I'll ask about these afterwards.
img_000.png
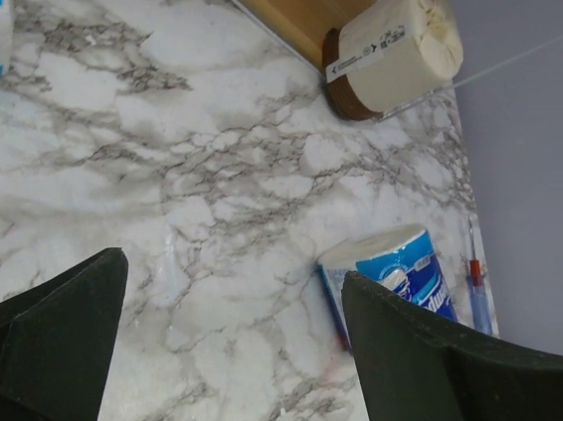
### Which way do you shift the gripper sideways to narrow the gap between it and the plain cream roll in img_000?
Right.

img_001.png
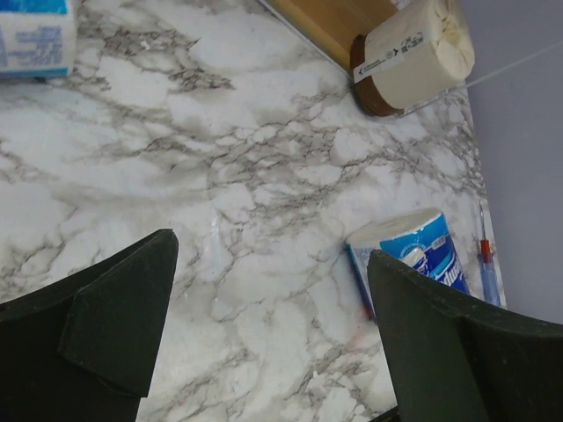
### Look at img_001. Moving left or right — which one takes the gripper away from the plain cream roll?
Left.

